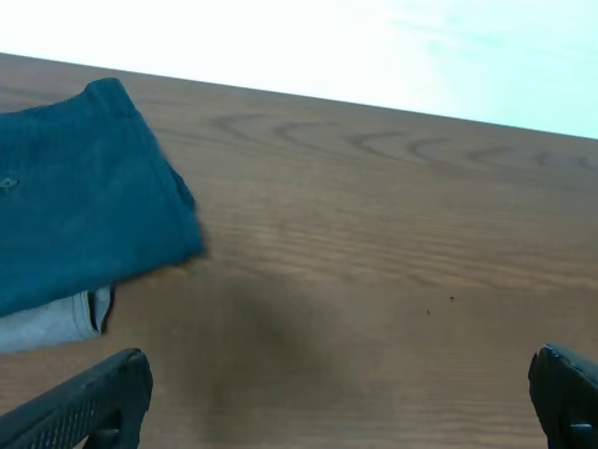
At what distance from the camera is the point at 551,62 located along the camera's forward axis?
0.60 m

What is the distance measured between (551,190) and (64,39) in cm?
75.3

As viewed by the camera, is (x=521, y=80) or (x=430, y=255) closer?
(x=430, y=255)

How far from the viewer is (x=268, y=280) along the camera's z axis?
0.43 metres

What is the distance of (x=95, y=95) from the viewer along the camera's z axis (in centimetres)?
45.6

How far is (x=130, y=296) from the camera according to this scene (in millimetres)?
399

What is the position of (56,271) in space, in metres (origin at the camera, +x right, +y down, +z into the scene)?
(-0.191, 0.037, 0.342)

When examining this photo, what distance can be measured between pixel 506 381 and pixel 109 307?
15.44 inches

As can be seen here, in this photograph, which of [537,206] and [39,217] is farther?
[537,206]

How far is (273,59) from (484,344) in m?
0.48

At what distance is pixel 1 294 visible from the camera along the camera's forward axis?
32.7 centimetres

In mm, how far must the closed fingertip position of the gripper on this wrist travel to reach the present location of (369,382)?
306

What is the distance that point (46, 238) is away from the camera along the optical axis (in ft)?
1.17

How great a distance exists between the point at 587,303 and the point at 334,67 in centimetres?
48.0

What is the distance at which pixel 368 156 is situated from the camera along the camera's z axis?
1.920 ft

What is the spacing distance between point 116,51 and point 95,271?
1.306ft

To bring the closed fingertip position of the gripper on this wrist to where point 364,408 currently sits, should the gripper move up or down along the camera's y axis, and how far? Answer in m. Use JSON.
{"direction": "down", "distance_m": 0.131}

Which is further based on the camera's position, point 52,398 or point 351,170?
point 351,170

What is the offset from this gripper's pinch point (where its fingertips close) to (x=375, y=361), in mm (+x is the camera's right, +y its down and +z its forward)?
(66, 99, 293)

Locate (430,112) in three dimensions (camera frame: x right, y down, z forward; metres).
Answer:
(0.227, -0.192, 0.676)

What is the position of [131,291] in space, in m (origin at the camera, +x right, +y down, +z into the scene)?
(-0.158, 0.064, 0.403)

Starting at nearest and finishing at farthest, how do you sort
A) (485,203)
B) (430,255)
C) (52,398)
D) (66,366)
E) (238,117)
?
1. (52,398)
2. (66,366)
3. (430,255)
4. (485,203)
5. (238,117)

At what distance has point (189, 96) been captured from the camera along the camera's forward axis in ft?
2.01

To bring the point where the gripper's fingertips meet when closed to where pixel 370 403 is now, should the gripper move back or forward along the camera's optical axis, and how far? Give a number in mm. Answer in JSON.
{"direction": "forward", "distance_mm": 266}

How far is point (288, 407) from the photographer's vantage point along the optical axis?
0.35 metres

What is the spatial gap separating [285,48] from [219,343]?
43.0 centimetres

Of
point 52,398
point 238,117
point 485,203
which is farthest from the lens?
point 238,117
